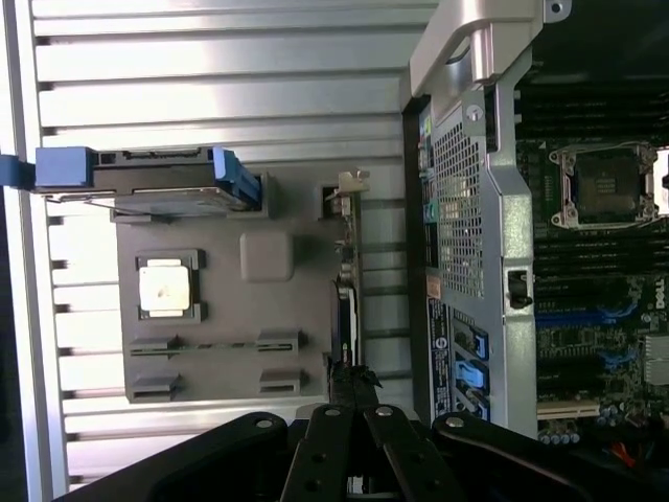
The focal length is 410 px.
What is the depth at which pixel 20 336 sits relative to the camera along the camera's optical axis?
0.369 metres

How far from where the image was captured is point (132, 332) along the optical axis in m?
0.365

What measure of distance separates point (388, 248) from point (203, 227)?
0.167 m

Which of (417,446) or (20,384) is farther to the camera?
(20,384)

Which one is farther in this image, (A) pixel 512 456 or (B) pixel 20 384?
(B) pixel 20 384

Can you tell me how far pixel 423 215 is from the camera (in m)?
0.359

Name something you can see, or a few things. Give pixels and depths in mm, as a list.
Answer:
- gpu [347,277]: 305 mm

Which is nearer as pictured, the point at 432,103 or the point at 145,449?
the point at 432,103

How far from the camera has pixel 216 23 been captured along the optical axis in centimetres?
36.3

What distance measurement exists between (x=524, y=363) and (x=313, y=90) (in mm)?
283

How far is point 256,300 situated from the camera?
37.1 centimetres

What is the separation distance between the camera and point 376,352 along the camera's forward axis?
38.0 cm

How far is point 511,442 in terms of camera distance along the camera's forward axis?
0.093m

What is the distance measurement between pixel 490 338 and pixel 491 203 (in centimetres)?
7.4

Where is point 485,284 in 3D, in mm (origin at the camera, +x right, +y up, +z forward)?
(86, -17, 233)

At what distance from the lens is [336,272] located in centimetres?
37.4

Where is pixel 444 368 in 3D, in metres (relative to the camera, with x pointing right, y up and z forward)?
(0.098, -0.100, 0.363)

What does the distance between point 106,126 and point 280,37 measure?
176mm
